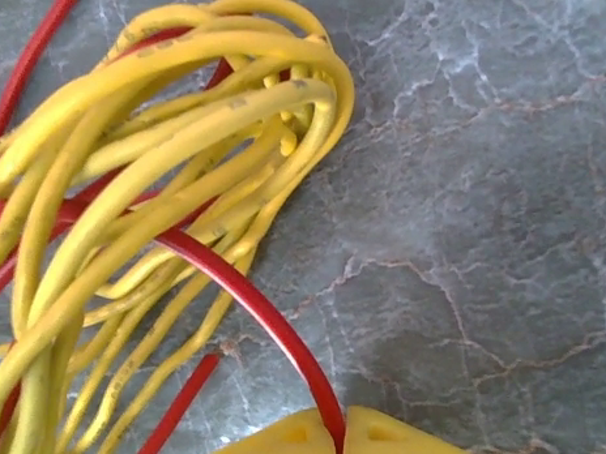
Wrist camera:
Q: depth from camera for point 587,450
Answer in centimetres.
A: 7.8
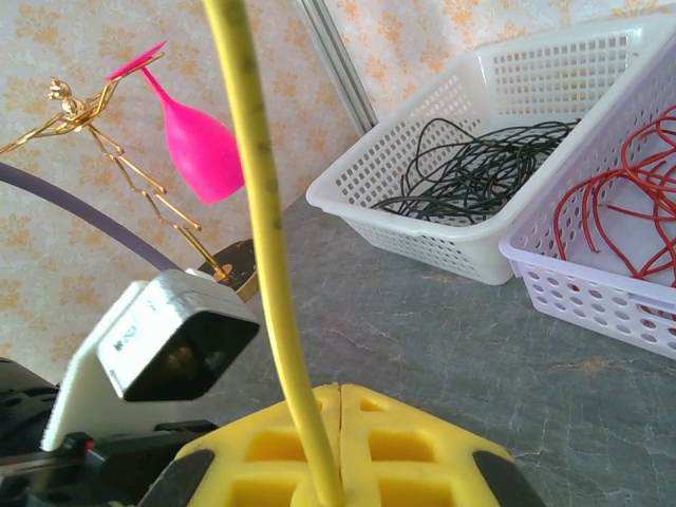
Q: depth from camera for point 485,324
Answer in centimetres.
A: 36.2
